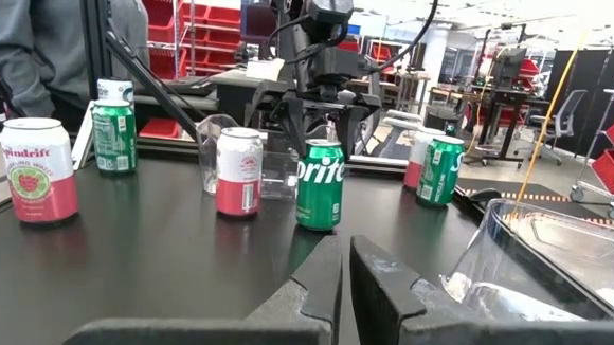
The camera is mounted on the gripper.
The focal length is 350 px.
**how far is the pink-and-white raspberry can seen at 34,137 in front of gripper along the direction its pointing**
11.7 inches.

